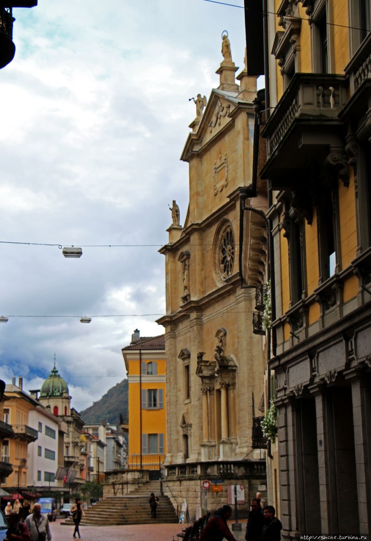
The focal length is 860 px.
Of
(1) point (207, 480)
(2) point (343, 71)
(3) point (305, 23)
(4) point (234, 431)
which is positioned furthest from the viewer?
(4) point (234, 431)

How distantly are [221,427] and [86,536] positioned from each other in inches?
588

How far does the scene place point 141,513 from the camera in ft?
146

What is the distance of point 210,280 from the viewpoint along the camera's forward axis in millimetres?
51781

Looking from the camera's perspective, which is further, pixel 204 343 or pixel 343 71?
pixel 204 343

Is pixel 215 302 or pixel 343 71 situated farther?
pixel 215 302

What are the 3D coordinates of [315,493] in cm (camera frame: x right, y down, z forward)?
(251, 430, 1669)

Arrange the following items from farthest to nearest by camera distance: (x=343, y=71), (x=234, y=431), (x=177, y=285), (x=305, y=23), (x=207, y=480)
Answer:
1. (x=177, y=285)
2. (x=234, y=431)
3. (x=207, y=480)
4. (x=305, y=23)
5. (x=343, y=71)

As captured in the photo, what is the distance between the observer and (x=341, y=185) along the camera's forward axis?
14.6 metres

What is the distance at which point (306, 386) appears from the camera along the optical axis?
16.5 metres

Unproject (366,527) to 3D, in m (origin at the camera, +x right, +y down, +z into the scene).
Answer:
(2.68, 3.81, 12.79)

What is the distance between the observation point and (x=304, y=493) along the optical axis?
55.0ft

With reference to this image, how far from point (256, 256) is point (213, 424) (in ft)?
59.9

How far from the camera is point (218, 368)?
46.6 m

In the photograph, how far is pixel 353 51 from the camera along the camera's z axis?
14.1 metres

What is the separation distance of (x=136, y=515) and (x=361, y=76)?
34.9m

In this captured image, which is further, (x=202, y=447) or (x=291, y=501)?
(x=202, y=447)

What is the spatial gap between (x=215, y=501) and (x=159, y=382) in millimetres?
30633

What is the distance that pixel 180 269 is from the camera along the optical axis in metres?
56.8

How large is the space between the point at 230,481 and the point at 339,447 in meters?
26.1

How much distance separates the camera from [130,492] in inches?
2019

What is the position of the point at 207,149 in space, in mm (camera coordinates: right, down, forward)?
(1339, -7524, 53594)

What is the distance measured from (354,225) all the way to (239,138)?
116ft
